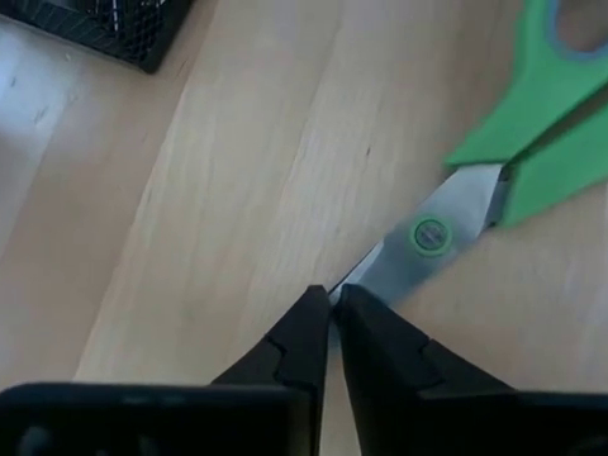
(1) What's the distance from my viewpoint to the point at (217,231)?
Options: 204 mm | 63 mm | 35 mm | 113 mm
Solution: 113 mm
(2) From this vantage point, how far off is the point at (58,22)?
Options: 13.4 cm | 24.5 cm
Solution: 13.4 cm
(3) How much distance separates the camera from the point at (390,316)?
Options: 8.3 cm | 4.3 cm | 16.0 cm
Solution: 8.3 cm
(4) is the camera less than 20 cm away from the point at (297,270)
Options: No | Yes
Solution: Yes
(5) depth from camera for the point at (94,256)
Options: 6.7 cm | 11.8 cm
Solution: 11.8 cm
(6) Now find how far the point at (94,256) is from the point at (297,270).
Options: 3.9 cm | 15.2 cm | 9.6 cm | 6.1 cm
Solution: 6.1 cm
